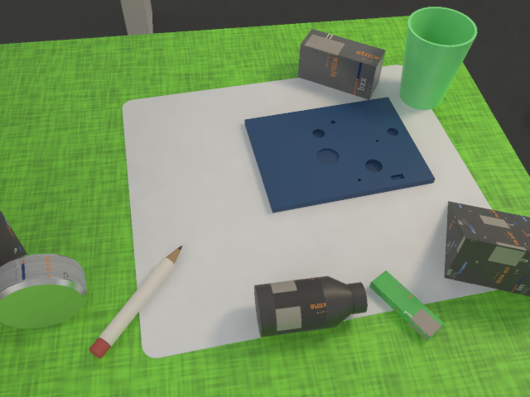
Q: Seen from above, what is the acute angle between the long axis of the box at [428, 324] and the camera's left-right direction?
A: roughly 51 degrees
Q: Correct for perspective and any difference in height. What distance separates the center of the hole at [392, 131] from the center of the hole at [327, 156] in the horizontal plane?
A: roughly 10 centimeters
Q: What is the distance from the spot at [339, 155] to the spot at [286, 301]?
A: roughly 24 centimeters
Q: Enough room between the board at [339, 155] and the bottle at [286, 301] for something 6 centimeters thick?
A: yes
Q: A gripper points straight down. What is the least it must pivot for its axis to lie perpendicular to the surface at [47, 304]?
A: roughly 90 degrees
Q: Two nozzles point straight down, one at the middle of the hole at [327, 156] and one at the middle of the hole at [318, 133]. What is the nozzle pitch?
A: roughly 4 centimeters
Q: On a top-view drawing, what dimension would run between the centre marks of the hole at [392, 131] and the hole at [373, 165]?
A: roughly 7 centimeters
